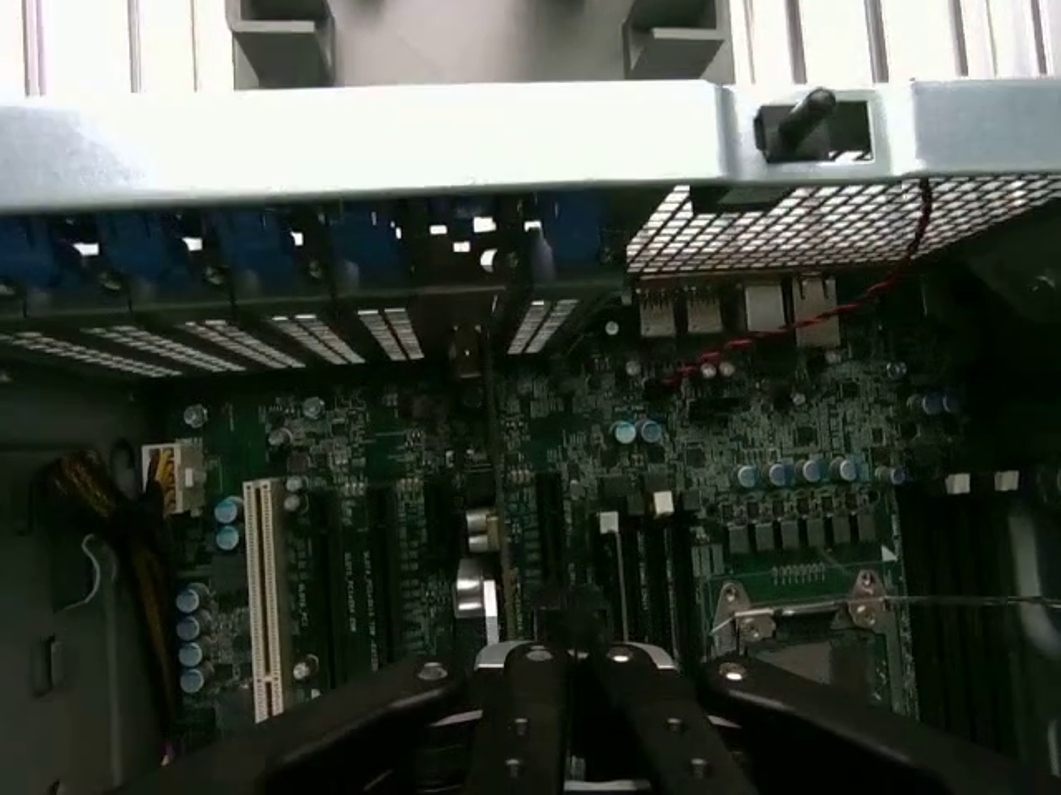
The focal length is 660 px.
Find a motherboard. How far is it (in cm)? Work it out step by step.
Location: (581, 496)
Edge pixels: (175, 534), (893, 499)
Apparent span = sqrt((893 - 175)^2 + (534 - 499)^2) = 719 px
Physical span ≈ 27.3 cm
Depth = focal length * physical span / apparent span = 660 * 27.3 / 719 = 25.1 cm
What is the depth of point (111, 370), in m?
0.20
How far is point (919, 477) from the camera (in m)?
0.26
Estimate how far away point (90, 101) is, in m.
0.09
